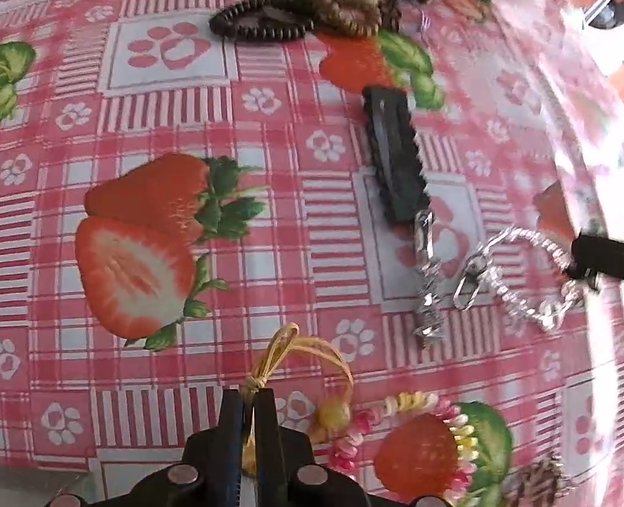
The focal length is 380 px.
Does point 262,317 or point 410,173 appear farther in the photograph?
point 410,173

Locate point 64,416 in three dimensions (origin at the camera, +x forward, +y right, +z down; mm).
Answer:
(121, -101, 66)

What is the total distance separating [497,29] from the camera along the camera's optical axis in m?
0.281

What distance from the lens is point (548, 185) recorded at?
228mm

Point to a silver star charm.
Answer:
[430,288]

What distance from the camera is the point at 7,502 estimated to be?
0.095 metres

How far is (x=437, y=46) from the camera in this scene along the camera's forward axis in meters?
0.242

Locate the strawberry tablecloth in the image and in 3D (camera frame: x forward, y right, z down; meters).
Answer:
[50,227], at (0.142, -0.117, -0.015)

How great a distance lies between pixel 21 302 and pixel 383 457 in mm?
176

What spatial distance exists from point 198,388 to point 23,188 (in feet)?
0.424

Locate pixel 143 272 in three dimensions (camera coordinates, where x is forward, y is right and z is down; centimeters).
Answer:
(14.7, -7.0, 0.7)

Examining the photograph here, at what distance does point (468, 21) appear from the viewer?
27.0 centimetres

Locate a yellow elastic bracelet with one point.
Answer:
(310, 359)

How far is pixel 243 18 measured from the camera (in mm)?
197

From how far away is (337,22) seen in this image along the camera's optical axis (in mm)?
208

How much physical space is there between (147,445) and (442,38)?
0.320m

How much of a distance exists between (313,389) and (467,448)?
8.7cm

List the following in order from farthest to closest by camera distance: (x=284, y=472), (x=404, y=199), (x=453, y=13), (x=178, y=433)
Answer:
(x=453, y=13) → (x=404, y=199) → (x=178, y=433) → (x=284, y=472)

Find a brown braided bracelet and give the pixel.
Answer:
(531, 503)

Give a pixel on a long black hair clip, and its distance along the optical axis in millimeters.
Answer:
(396, 162), 187 millimeters

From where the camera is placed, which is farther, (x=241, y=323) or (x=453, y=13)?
(x=453, y=13)

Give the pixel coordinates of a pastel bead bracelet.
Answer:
(405, 423)

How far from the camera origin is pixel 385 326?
0.546 ft
